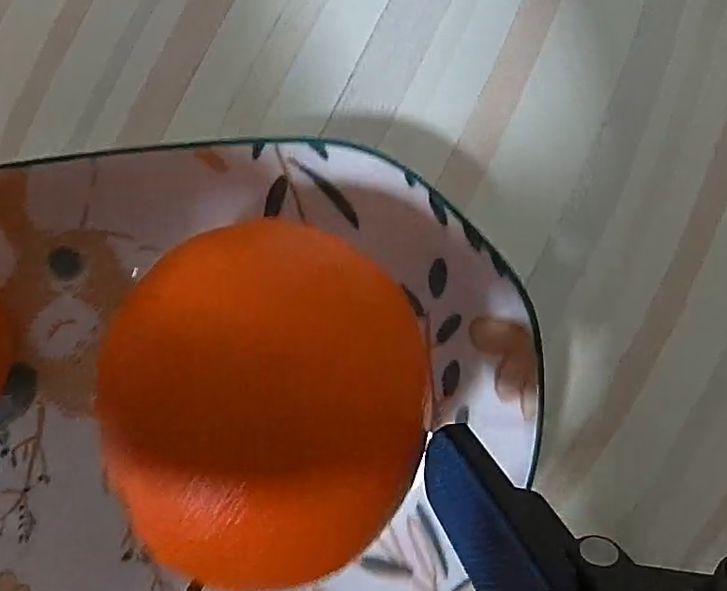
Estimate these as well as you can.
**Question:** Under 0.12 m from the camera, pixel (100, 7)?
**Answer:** no

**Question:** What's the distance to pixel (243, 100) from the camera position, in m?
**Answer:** 0.19 m

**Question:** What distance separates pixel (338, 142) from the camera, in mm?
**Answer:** 189 mm

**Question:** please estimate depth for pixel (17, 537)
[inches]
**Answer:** 8 in

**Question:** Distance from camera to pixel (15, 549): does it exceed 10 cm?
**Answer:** yes

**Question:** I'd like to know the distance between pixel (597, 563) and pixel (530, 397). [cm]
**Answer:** 12 cm

